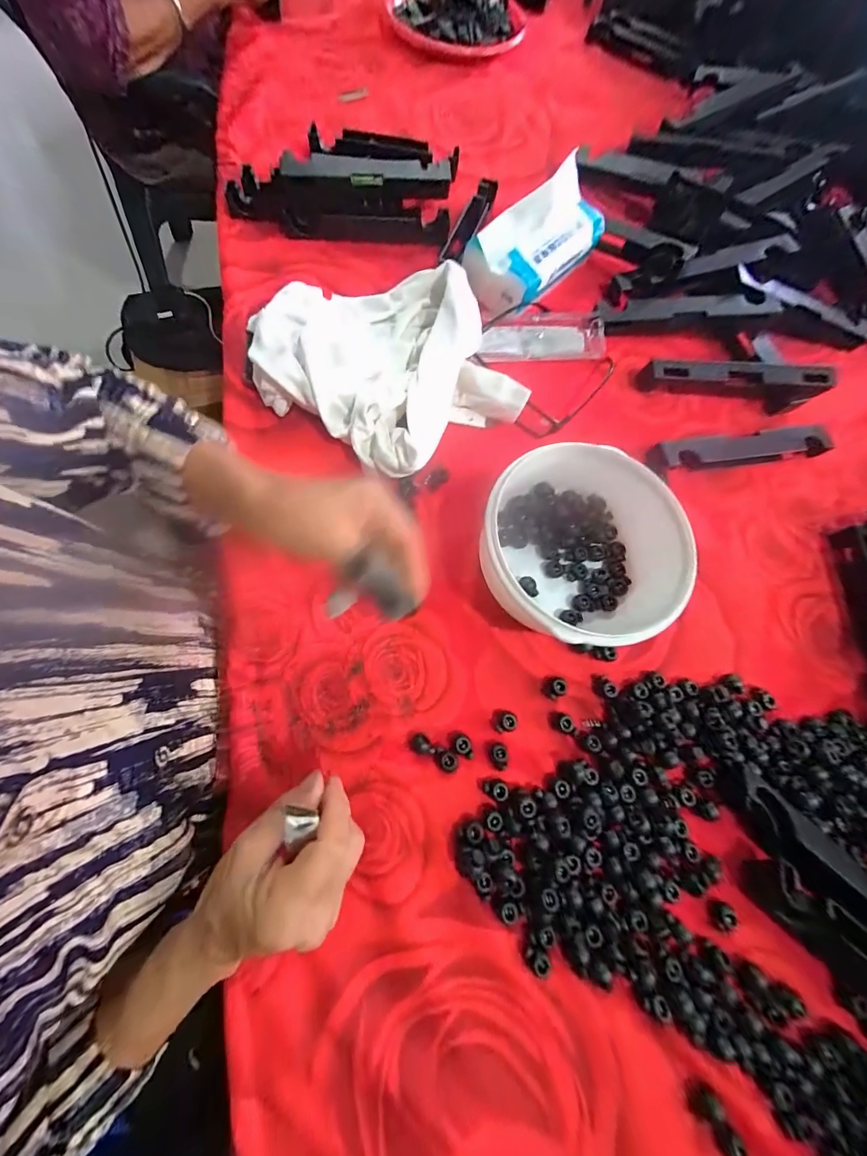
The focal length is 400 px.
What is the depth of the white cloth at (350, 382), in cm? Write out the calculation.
Edge pixels: (247, 346), (478, 346)
True size ≈ 23.6 cm
Apparent size = 478 − 247 = 231 px
Depth = focal length × true size ÷ apparent size = 400 × 23.6 ÷ 231 = 40.9 cm
